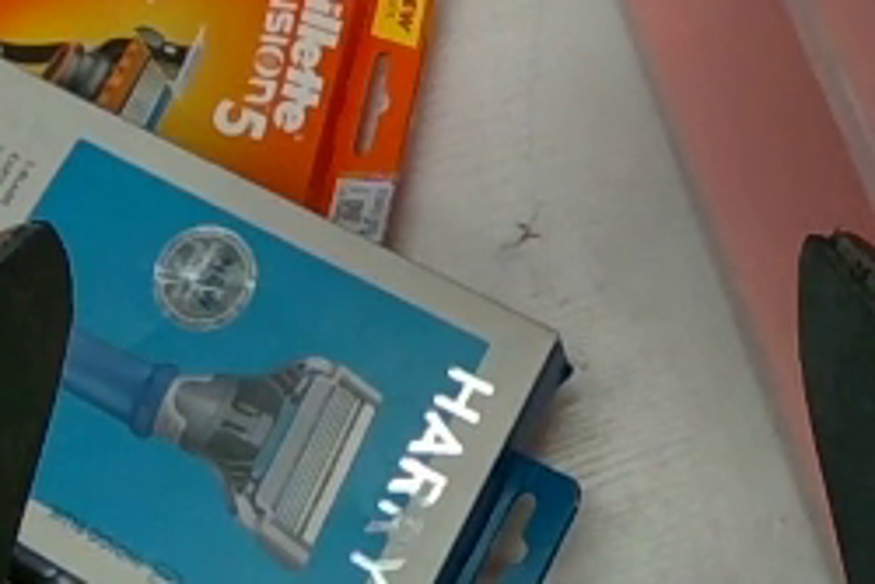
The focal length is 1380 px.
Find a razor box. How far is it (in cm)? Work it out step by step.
Position in the image: (292, 410)
Edge pixels: (71, 575), (287, 203)
Apparent size = sqrt((287 - 71)**2 + (575 - 203)**2) = 430 px
True size ~ 10.9 cm
Depth = focal length * true size / apparent size = 1380 * 10.9 / 430 = 35.0 cm
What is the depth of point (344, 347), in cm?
36.2
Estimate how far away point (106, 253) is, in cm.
37.8
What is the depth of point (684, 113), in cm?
41.3
